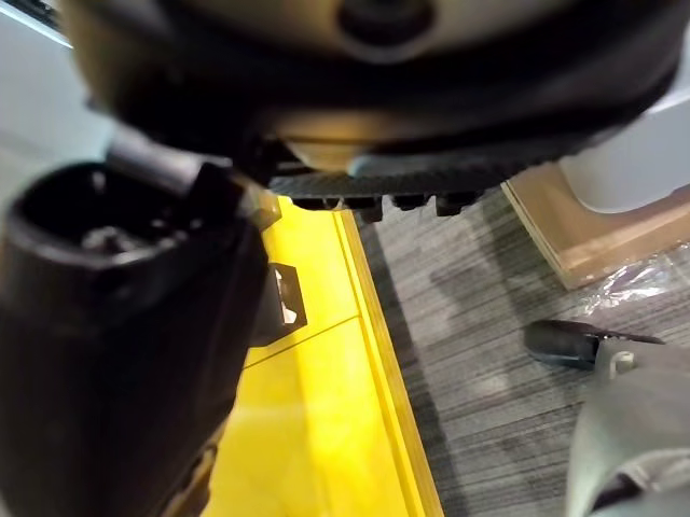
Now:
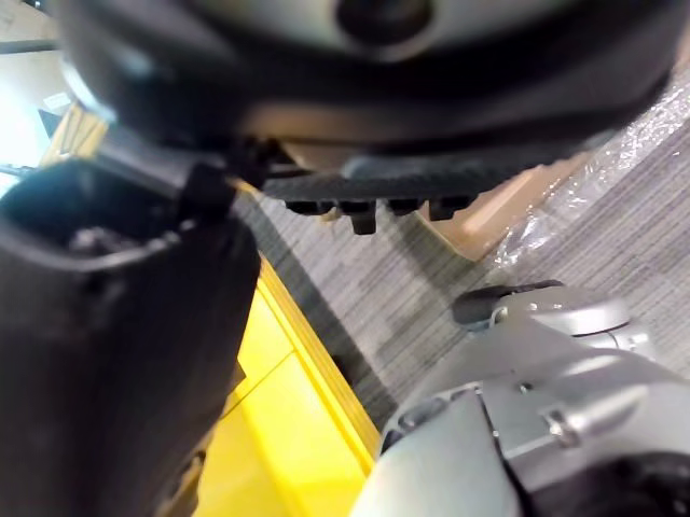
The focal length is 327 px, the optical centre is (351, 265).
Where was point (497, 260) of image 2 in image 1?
[595, 296]
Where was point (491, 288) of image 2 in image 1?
[576, 323]
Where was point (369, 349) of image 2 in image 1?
[421, 341]
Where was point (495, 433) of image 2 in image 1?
out of view
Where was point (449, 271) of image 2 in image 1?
[533, 291]
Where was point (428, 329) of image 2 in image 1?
[491, 342]
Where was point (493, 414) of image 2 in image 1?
out of view
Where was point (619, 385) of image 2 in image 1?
out of view
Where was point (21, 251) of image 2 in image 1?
moved
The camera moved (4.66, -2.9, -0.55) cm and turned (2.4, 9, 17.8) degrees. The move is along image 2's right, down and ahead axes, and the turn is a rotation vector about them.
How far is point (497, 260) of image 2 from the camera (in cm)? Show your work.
Match in image 1: (595, 296)
Lens distortion: small
With the camera's turn undone = (595, 296) rotated by (-2.4, -9, -17.8) degrees = (524, 244)
Parallax in x = 524 − 497 = 27 px
Pixels from centre = 524 − 351 = 173 px
Depth = (focal length × move right − pixels from centre × move ahead) ÷ parallax = (327 × 4.66 − 173 × (-0.55)) ÷ 27 = (1523.82 − (-95.15)) ÷ 27 = 1618.97 ÷ 27 = 60.0 cm
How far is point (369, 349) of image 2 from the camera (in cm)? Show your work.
Match in image 1: (421, 341)
Lens distortion: small
With the camera's turn undone = (421, 341) rotated by (-2.4, -9, -17.8) degrees = (391, 336)
Parallax in x = 391 − 369 = 22 px
Pixels from centre = 391 − 351 = 40 px
Depth = (focal length × move right − pixels from centre × move ahead) ÷ parallax = (327 × 4.66 − 40 × (-0.55)) ÷ 22 = (1523.82 − (-22)) ÷ 22 = 1545.82 ÷ 22 = 70.3 cm
